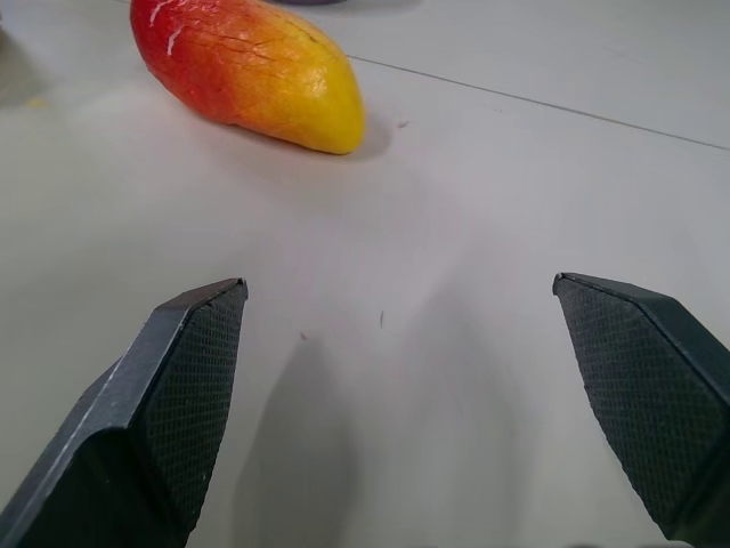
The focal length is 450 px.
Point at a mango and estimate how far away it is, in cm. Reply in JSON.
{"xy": [244, 62], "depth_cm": 16.6}
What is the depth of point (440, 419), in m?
0.114
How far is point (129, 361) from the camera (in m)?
0.064
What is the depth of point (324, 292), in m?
0.138
